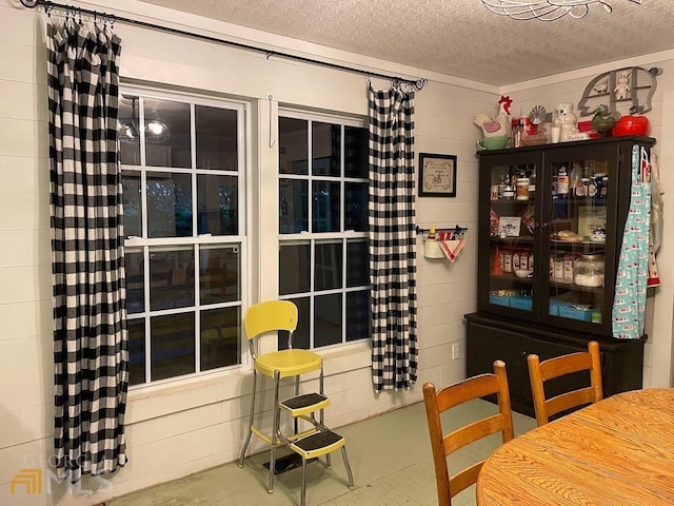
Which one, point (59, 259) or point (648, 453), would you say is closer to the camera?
point (648, 453)

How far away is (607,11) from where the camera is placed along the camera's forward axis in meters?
2.58

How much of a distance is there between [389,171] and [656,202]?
5.52 feet

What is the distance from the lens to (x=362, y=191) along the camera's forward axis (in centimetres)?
354

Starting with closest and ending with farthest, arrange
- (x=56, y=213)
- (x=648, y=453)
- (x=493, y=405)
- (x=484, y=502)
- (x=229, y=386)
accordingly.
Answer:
(x=484, y=502) → (x=648, y=453) → (x=56, y=213) → (x=229, y=386) → (x=493, y=405)

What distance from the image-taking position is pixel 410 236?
137 inches

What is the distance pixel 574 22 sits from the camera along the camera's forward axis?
275cm

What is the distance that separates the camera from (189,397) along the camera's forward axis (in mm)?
2746

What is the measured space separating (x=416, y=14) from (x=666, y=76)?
5.80 ft

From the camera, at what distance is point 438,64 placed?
3529 millimetres

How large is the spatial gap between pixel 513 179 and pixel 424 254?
882mm

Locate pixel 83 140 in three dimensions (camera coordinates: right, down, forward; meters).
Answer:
(-1.13, -0.50, 2.30)

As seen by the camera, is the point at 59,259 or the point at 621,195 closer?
the point at 59,259

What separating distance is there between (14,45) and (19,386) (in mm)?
1479

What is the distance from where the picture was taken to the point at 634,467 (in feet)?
4.68

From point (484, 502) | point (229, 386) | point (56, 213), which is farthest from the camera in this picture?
point (229, 386)

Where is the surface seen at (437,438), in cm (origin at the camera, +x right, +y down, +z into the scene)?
(29, 54, 150)

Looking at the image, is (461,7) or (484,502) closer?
(484,502)

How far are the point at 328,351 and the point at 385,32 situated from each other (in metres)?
1.96

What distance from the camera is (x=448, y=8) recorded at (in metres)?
2.56

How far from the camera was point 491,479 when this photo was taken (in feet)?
4.46

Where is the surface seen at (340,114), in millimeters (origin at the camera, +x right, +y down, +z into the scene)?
(24, -889, 3312)

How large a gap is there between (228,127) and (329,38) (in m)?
0.78
